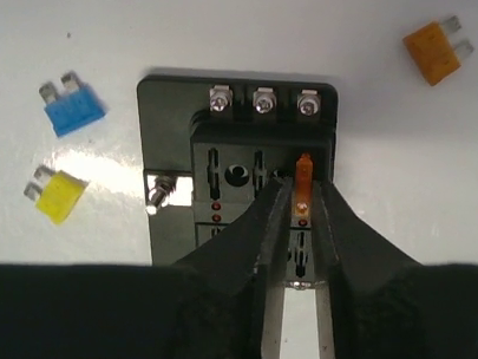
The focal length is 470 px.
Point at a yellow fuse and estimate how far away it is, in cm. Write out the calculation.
Pixel: (54, 194)
Edges: (32, 181), (74, 206)
Span in the image = √((74 − 32)² + (206 − 181)²) = 49 px
Physical span ≈ 1.9 cm
Distance from the camera = focal length × physical span ÷ span in the image = 470 × 1.9 ÷ 49 = 18.2 cm
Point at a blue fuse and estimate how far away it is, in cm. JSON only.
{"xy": [71, 111], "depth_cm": 16.7}
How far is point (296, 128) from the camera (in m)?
0.156
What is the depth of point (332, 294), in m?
0.079
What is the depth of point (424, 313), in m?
0.034
